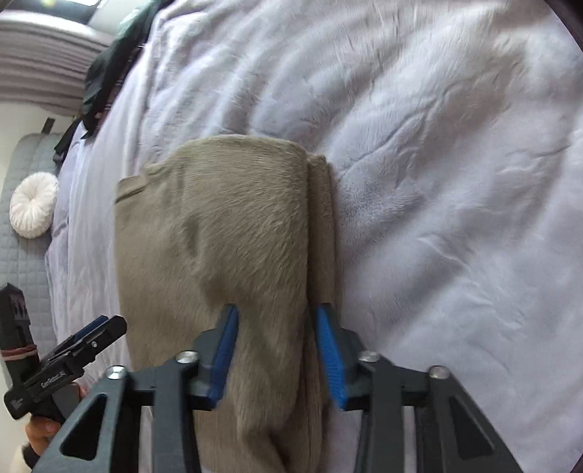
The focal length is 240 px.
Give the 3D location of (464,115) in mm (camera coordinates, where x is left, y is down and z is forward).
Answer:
(-90, -64, 91)

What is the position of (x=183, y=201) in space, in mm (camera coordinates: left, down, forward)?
(69, -23, 146)

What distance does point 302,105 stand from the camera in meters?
0.142

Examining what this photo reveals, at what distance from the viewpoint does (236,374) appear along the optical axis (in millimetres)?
111

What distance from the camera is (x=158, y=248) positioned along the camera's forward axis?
16.7cm

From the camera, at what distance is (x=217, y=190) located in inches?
5.08

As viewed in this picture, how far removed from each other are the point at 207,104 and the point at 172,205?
104mm

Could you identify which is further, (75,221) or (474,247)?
(75,221)

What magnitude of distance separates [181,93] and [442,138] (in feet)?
0.863

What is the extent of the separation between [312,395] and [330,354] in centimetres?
4.8

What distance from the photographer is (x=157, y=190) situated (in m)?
0.182

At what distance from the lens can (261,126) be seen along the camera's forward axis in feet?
0.521

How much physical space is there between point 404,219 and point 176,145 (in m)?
0.217

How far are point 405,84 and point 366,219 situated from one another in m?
0.083

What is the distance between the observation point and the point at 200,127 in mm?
196

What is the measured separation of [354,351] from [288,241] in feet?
0.186

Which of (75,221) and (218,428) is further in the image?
(75,221)

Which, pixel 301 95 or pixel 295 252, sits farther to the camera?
pixel 301 95

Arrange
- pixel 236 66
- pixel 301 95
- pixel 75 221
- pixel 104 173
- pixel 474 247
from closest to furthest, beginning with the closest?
pixel 474 247, pixel 301 95, pixel 236 66, pixel 104 173, pixel 75 221

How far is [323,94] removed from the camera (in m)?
0.135

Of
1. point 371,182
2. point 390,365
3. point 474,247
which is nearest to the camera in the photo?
point 390,365

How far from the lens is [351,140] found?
0.127 meters

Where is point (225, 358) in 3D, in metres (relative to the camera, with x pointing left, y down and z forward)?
(0.023, 0.044, 0.078)
